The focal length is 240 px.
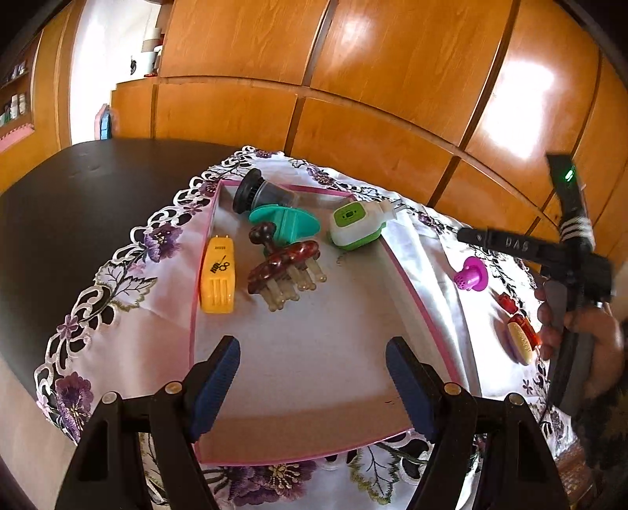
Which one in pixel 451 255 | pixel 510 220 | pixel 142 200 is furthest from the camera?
pixel 510 220

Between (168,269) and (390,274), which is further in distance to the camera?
(390,274)

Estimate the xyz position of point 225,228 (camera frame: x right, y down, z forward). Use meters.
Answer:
(-0.096, -0.051, 0.255)

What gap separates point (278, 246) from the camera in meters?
0.194

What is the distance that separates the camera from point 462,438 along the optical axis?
4.7cm

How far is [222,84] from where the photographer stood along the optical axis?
15.43 inches

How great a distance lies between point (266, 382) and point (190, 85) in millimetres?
628

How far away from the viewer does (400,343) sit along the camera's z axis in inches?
4.01

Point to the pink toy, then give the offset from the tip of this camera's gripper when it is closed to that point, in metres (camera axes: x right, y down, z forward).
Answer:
[471,273], offset (0.236, -0.036, 0.170)

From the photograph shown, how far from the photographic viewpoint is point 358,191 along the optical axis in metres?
0.428

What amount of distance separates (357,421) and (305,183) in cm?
35.9

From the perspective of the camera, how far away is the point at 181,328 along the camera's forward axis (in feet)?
0.543

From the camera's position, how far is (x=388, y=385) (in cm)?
17.5

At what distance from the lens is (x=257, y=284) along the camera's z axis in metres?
0.171

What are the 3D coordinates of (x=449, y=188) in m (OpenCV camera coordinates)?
(0.351, -0.220, 0.517)

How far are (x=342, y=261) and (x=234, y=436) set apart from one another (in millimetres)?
204

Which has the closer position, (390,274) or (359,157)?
(390,274)

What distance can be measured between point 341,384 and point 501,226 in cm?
71.1

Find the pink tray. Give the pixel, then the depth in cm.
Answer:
(404, 284), 22.9 cm
